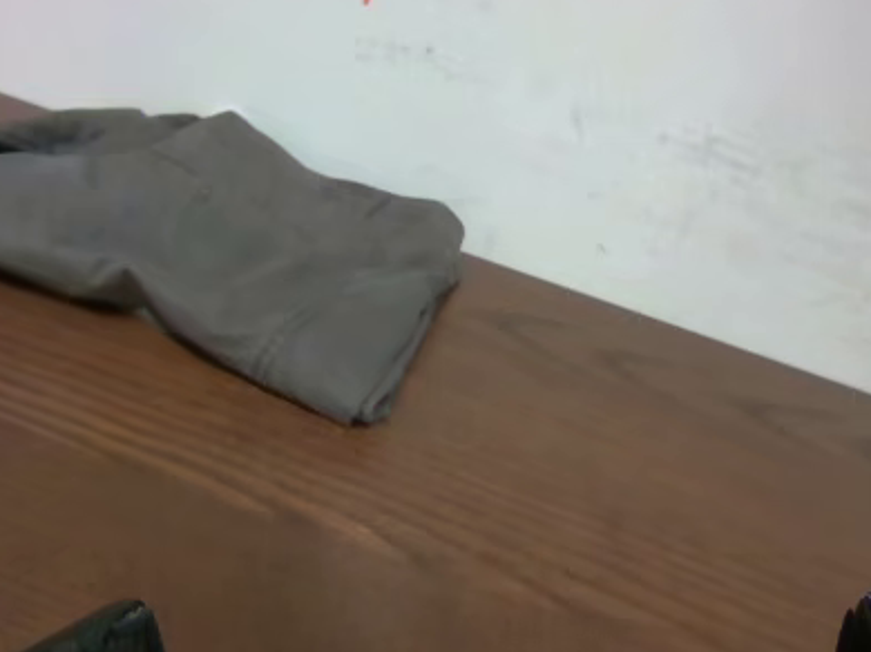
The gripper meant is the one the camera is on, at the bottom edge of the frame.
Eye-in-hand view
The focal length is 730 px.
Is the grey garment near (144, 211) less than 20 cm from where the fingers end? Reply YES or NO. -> NO
